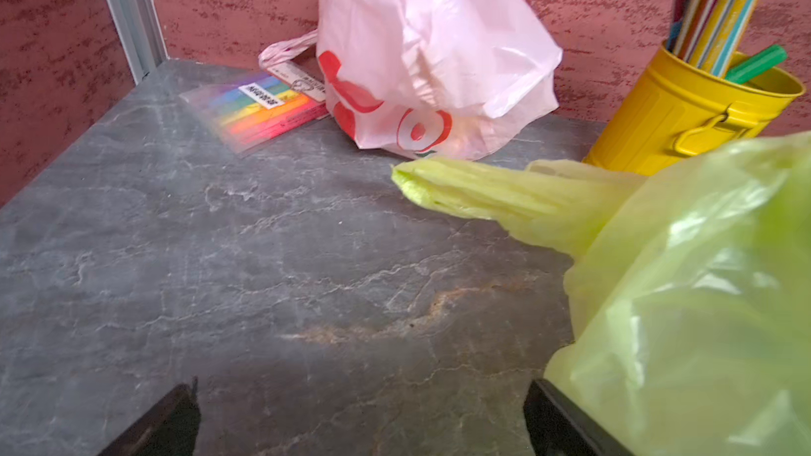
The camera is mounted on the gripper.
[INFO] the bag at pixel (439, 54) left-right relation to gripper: Right
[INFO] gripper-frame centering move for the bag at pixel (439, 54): 0.033 metres right, 0.079 metres up
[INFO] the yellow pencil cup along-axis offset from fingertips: 0.189 metres
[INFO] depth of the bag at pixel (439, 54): 0.143 metres
